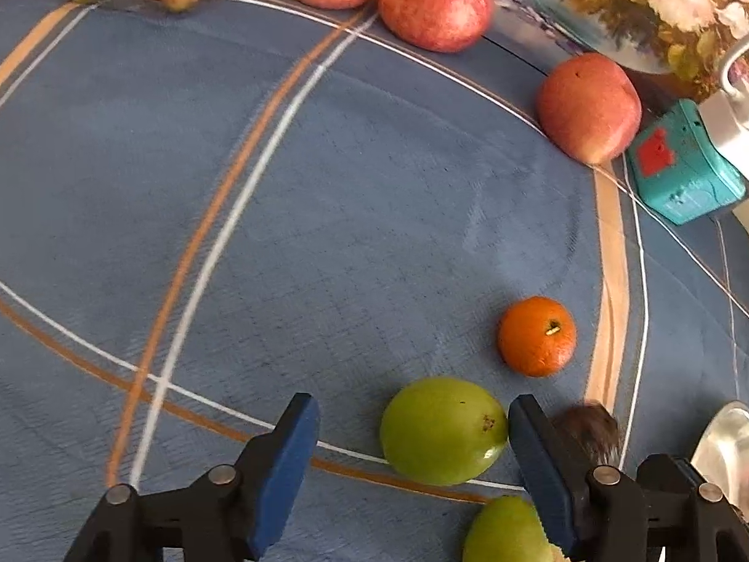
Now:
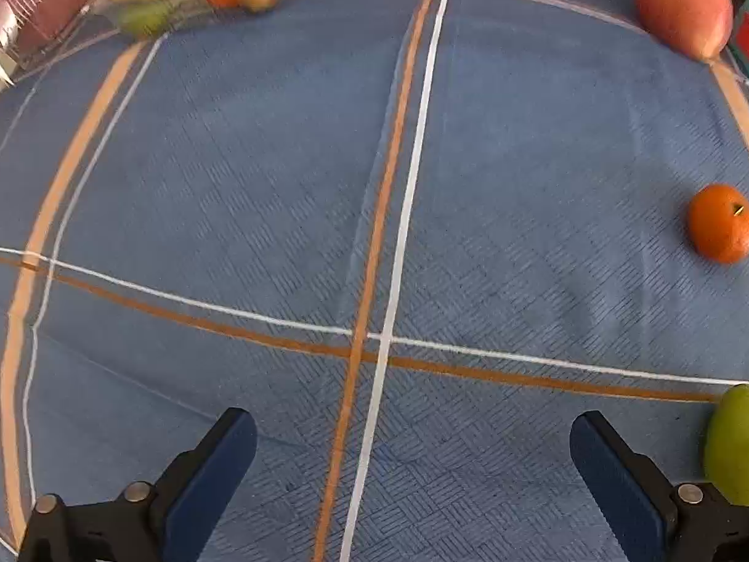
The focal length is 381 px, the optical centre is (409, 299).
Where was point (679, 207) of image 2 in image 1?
[493, 312]
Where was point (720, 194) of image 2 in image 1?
[540, 308]
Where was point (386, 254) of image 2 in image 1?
[180, 303]
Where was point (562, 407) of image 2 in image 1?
[315, 483]
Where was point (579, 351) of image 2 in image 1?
[341, 435]
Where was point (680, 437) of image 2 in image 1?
[445, 532]
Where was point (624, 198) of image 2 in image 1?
[433, 294]
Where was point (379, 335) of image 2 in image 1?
[158, 378]
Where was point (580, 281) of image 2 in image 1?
[358, 369]
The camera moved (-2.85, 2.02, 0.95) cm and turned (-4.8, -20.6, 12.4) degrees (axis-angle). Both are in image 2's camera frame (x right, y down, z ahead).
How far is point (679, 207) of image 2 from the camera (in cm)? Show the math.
Same point in image 1: (493, 312)
Lens distortion: too large to triangulate
Depth by eye ≈ 14.3 cm
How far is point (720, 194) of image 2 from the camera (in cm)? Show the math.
Same point in image 1: (540, 308)
Lens distortion: too large to triangulate
Depth by eye ≈ 12.0 cm
